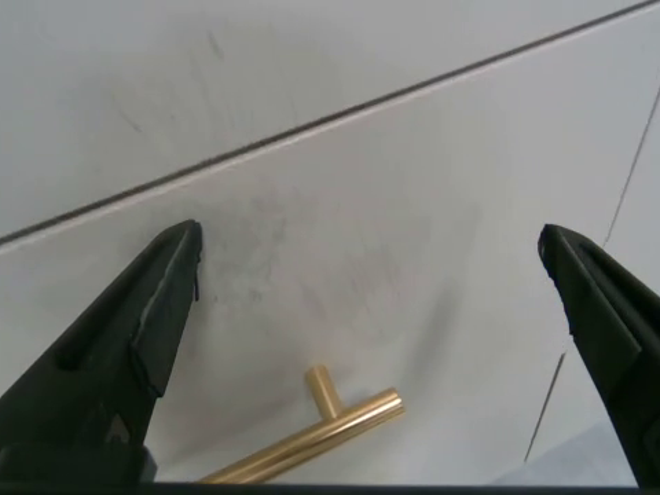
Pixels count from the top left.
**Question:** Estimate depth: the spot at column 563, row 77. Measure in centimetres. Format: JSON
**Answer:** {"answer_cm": 18.6}

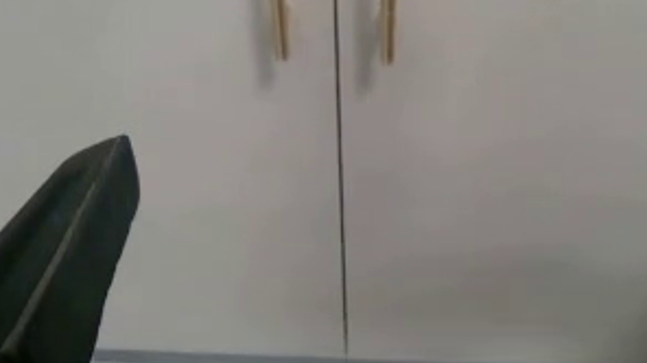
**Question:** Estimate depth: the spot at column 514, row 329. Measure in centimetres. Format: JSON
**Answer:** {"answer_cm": 85.2}

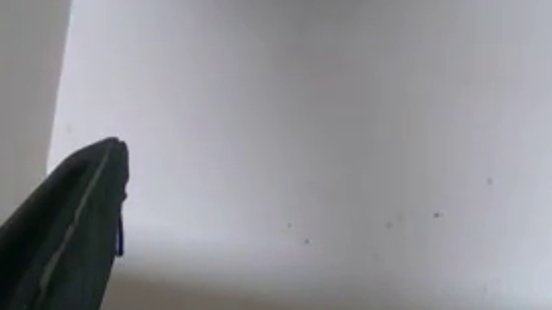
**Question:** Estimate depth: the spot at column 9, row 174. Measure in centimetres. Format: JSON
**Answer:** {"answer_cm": 32.2}

